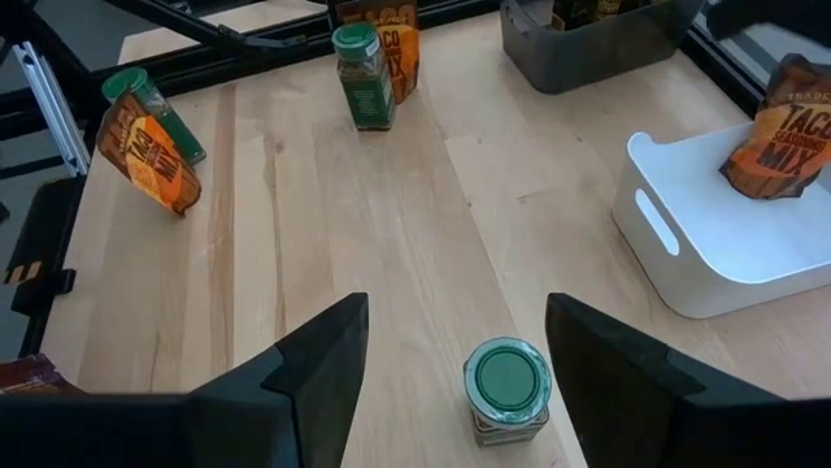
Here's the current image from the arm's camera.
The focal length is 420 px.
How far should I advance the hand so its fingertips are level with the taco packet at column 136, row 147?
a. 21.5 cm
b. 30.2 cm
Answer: b
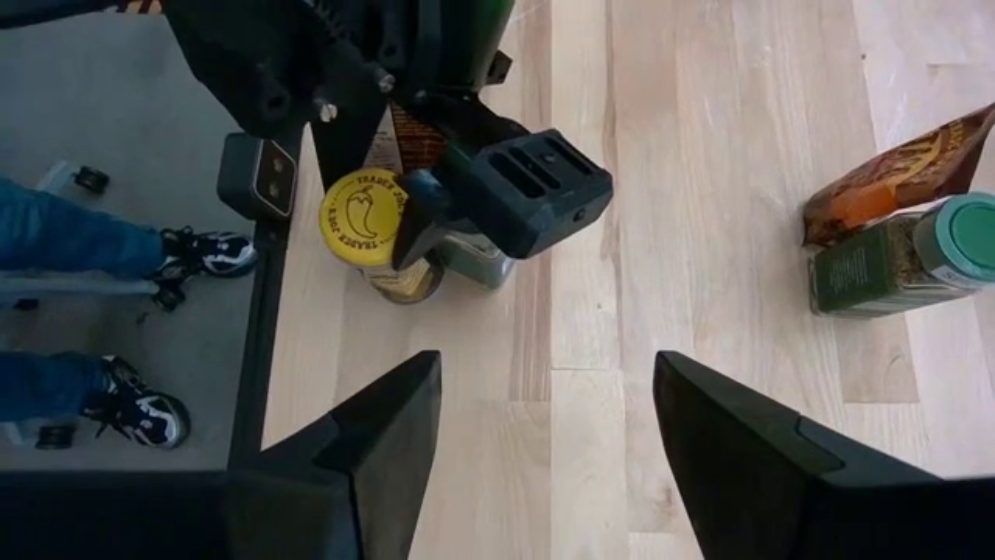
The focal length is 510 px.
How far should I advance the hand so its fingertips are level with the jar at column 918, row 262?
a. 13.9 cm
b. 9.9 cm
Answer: a
